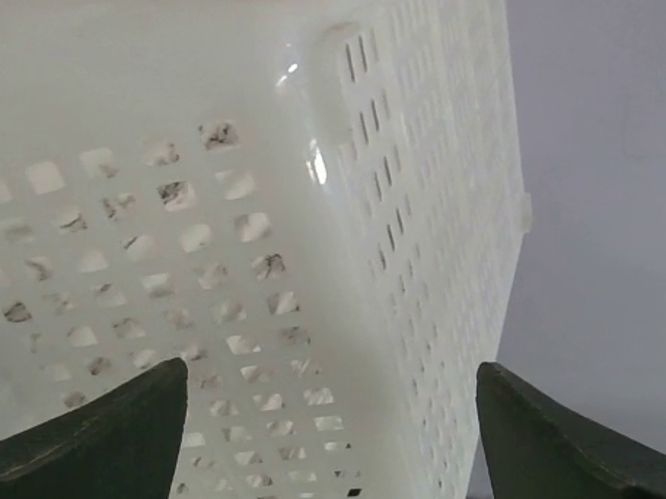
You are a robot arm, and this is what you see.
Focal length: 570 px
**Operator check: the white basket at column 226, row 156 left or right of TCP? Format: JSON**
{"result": "left"}

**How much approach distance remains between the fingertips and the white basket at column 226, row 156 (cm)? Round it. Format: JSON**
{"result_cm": 2}

